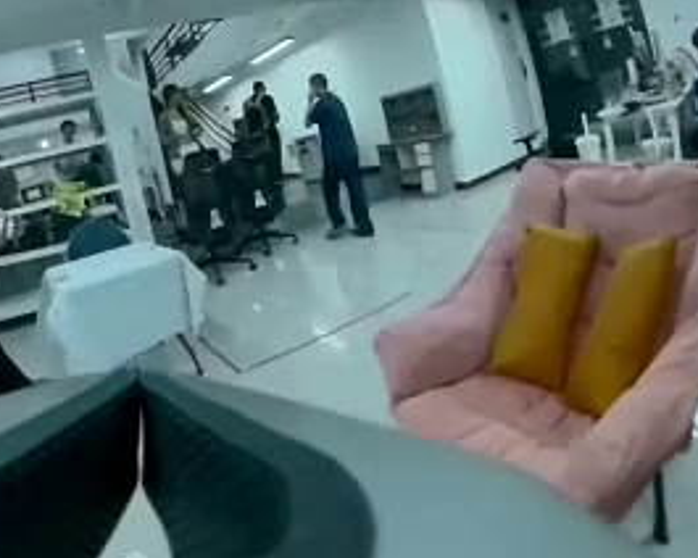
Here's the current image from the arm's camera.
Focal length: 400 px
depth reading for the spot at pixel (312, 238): 14.0 feet
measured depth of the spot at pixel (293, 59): 16.3 feet
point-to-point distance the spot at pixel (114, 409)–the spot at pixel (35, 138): 12.6 feet
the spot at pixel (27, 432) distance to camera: 0.2 feet
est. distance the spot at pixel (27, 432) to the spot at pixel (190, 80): 16.6 feet
